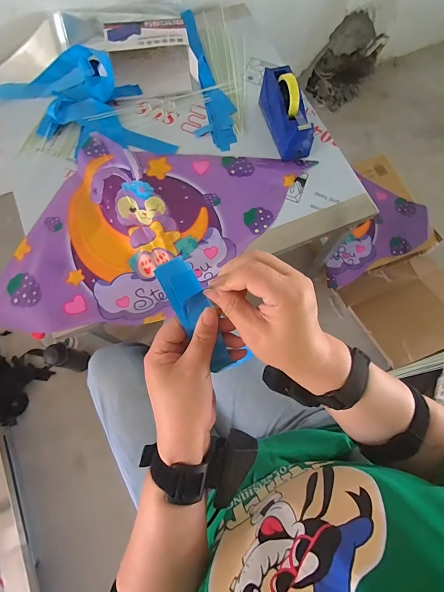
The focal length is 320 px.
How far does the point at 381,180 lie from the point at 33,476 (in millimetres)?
1483

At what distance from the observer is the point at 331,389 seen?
0.296 metres

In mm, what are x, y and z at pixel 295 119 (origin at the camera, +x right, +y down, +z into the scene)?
(164, -394, 724)

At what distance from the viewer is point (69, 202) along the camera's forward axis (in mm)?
733

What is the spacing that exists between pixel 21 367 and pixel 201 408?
99.0cm

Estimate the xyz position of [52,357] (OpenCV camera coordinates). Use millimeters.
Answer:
(-466, 168, 892)

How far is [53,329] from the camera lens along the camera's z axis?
66.7cm

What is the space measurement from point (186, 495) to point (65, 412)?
914 mm

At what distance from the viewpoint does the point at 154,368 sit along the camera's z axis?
283mm

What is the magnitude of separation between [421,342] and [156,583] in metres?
1.051

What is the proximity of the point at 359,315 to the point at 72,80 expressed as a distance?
105.7cm

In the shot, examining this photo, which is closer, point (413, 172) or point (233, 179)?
point (233, 179)

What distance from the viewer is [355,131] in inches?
55.90

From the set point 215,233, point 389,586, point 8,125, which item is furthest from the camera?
point 8,125

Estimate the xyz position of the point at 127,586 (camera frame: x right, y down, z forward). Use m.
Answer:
(-0.081, 0.249, 0.279)

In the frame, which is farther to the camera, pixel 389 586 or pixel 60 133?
pixel 60 133

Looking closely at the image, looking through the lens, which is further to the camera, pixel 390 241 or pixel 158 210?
pixel 390 241

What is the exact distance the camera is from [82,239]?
0.721 metres

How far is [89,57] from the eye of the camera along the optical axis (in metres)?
0.795

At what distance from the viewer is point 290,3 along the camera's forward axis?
3.486ft

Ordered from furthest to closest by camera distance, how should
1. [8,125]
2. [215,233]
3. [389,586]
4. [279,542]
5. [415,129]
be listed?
[415,129] → [8,125] → [215,233] → [279,542] → [389,586]

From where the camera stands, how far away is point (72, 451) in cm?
101.3

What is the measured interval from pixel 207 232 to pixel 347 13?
1063 mm
